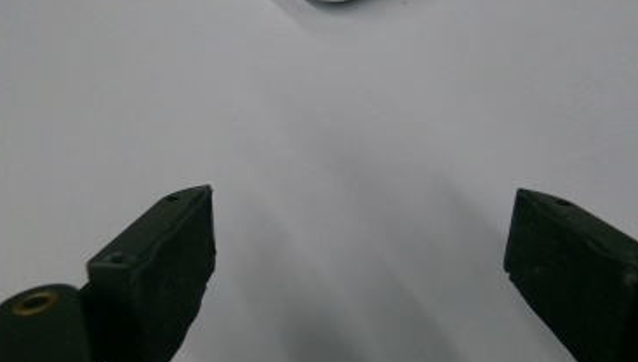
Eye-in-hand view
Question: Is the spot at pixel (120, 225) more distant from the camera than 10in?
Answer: No.

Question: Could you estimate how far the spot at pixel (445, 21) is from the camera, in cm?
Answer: Roughly 20.7cm.

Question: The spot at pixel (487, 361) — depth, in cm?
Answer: It's about 12.6cm away.

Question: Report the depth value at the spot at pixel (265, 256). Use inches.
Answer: Depth: 5.6in.

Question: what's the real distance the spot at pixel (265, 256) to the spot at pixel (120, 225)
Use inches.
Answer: Close to 2.3in.

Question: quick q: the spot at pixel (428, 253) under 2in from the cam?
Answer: No.

